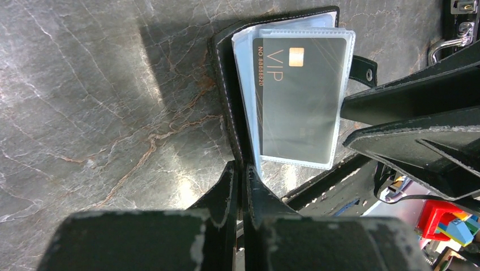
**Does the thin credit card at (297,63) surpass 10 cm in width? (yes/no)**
No.

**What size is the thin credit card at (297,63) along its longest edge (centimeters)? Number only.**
7.7

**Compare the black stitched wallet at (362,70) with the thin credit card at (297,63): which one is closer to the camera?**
thin credit card

